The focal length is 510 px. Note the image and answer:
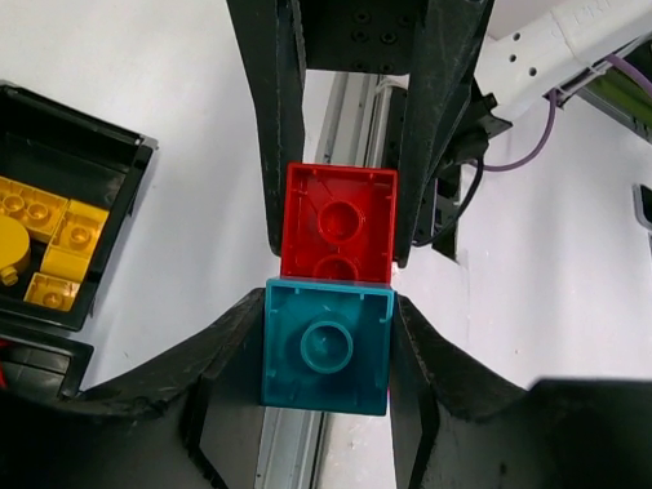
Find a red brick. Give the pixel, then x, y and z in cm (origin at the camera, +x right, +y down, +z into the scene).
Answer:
[338,223], at (0.4, -0.6, 14.5)

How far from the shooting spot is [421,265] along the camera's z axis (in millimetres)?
547

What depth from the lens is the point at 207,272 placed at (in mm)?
444

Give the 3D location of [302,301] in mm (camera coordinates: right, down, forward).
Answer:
(-6, 14, 130)

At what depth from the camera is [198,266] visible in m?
0.442

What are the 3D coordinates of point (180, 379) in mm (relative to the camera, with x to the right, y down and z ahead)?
(-23, 22, 82)

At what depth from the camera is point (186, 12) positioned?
1.749 ft

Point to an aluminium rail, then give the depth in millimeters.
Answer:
(349, 127), 582 millimeters

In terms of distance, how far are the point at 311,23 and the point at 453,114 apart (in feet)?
0.191

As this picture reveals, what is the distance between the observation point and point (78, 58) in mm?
461

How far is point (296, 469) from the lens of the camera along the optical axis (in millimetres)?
422

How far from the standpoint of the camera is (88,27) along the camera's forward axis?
1.562 feet

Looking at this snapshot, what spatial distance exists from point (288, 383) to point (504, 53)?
404 millimetres

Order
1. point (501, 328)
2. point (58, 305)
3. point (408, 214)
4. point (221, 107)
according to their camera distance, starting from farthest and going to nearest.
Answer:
point (501, 328) > point (221, 107) > point (58, 305) > point (408, 214)

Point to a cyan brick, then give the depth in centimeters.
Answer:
(326, 345), 12.8 centimeters

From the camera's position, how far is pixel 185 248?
443 mm

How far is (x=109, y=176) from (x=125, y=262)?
7.6 cm

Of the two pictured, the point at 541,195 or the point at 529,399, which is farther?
the point at 541,195

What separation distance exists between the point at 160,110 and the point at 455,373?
1.497 ft

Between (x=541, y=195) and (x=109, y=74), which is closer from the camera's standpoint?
(x=109, y=74)
